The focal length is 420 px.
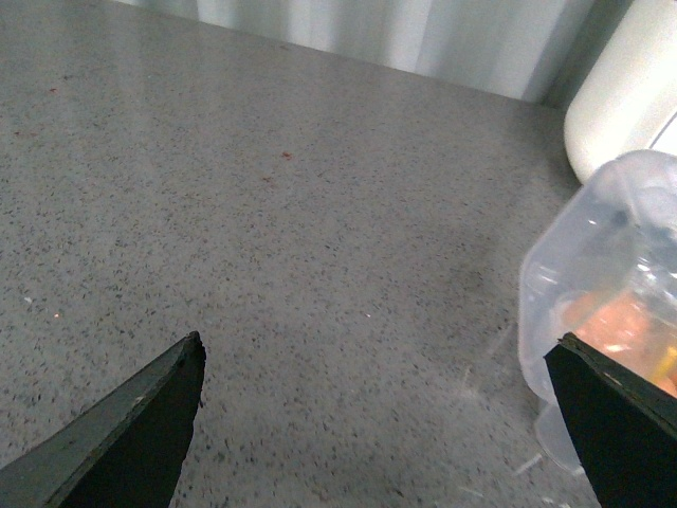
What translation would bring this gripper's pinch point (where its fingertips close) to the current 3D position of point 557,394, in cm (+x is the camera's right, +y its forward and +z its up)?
(4.2, -0.4, -1.0)

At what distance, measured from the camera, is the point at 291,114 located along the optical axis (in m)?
0.45

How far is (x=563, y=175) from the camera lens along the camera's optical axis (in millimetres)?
437

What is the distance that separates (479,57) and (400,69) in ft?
0.35

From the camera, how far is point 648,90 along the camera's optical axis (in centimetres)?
32.8

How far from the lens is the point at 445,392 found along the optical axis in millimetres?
235

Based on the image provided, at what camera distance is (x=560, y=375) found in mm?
96

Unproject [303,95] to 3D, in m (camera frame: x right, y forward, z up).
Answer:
(-0.041, 0.489, 0.191)

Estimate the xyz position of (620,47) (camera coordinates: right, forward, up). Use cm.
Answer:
(25.0, 37.0, 18.9)

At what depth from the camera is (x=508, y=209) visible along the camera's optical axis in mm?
377

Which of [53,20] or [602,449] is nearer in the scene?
[602,449]

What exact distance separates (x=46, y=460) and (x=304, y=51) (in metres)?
0.63

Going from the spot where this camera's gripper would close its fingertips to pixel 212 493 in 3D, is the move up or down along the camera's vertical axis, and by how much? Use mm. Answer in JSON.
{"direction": "down", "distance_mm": 80}

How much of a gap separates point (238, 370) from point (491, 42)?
1.758ft

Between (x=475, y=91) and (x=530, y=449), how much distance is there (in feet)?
1.63

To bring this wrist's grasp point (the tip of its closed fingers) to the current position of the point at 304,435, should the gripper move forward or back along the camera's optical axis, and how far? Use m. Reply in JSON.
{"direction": "forward", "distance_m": 0.105}

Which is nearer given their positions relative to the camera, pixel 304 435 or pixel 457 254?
pixel 304 435

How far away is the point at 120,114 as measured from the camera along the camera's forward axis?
1.314 feet

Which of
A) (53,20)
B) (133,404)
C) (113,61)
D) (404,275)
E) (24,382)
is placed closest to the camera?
(133,404)

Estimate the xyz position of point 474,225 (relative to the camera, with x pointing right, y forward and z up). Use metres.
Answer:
(0.113, 0.351, 0.029)

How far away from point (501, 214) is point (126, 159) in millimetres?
324

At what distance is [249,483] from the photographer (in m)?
0.19

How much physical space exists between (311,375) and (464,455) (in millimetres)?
88

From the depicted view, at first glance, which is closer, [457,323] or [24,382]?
[24,382]

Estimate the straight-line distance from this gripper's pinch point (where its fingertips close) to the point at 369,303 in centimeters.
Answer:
17.3

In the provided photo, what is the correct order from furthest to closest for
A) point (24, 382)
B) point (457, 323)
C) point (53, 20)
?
point (53, 20) → point (457, 323) → point (24, 382)

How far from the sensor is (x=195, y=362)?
9.5cm
